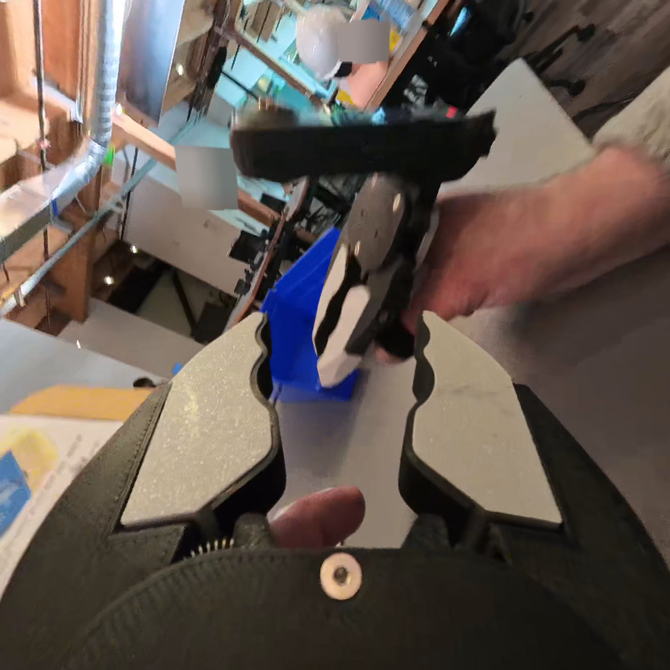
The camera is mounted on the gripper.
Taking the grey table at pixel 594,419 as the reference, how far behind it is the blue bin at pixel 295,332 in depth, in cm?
50.7
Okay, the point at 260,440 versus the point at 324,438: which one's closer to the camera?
point at 260,440
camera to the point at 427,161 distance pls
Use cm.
16.3
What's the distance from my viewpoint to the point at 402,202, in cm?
17.1
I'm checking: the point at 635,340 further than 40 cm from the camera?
No.
